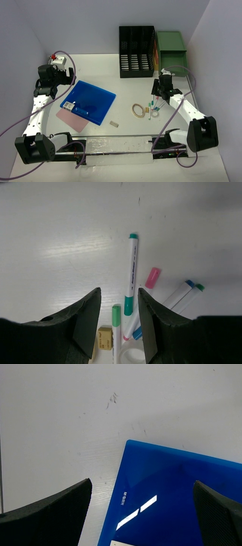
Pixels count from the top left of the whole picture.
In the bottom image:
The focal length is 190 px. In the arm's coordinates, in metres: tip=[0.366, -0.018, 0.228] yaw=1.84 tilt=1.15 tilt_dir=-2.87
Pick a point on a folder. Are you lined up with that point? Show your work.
Folder: at (186, 512)
Going straight down, the gripper lands at: (144, 499)
Error right in the picture ~ 0.080 m
Error up in the picture ~ -0.022 m
Picture right, in the arm's axes = (cos(yaw), sin(yaw)) = (cos(1.84), sin(1.84)) = (-0.266, 0.964)
Picture up, in the arm's axes = (-sin(yaw), cos(yaw)) = (-0.964, -0.266)
Move = error right * picture right + error up * picture up = 0.080 * (-0.266, 0.964) + (-0.022) * (-0.964, -0.266) = (0.000, 0.083) m
Goal = tip + move = (0.366, -0.018) + (0.000, 0.083) = (0.366, 0.065) m
Distance to move = sqrt(0.000**2 + 0.083**2) = 0.083 m
Lined up (within 0.02 m)? 0.083 >= 0.02, so no
